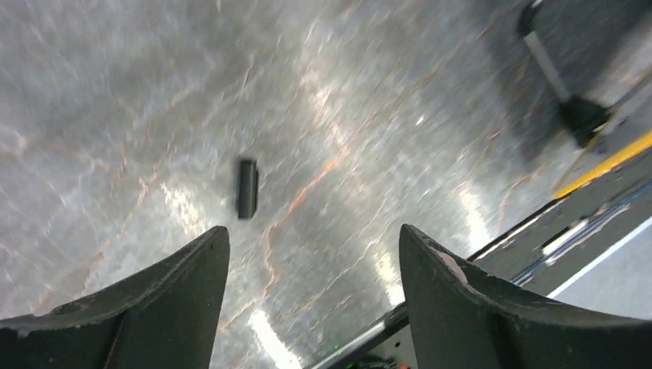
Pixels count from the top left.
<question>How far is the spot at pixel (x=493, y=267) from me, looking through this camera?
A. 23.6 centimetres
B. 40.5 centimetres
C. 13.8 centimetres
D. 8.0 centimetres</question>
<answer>B.</answer>
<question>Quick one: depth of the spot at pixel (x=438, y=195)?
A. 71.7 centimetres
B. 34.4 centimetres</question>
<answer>B.</answer>
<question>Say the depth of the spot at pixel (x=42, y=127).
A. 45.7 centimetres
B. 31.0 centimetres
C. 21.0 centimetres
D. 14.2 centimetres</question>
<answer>C.</answer>
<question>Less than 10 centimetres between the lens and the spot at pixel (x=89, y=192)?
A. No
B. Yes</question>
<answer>A.</answer>
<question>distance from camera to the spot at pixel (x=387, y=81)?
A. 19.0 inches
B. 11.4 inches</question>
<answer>B.</answer>
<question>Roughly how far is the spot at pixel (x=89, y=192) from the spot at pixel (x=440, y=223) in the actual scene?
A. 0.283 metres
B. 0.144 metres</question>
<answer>A.</answer>
